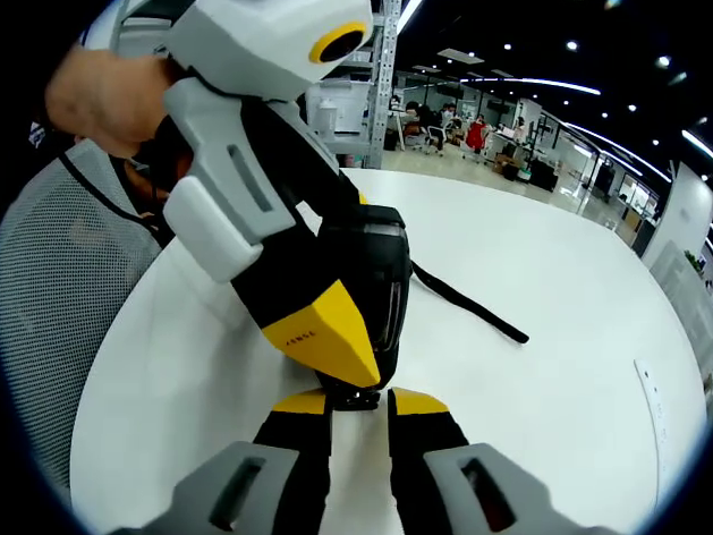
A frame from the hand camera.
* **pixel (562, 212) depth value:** 46.5 cm.
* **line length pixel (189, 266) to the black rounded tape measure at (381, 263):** 21.4 cm.
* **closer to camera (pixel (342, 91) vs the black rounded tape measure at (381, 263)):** The black rounded tape measure at (381, 263).
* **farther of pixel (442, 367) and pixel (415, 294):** Pixel (415, 294).
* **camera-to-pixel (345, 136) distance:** 92.2 cm.
